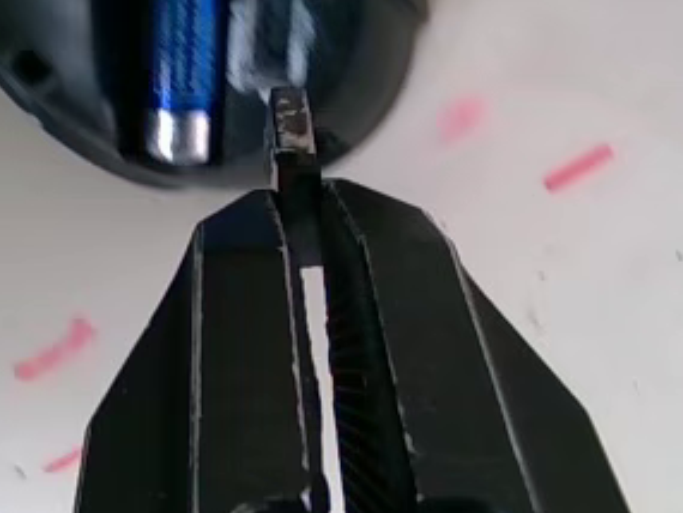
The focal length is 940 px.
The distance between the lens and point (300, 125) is 12.2 centimeters.
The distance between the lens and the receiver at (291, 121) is 12.2 centimeters.
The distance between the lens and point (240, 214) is 8.8 centimeters.
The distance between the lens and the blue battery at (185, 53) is 13.5 centimeters.
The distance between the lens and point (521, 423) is 6.8 centimeters.
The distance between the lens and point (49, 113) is 14.3 centimeters.
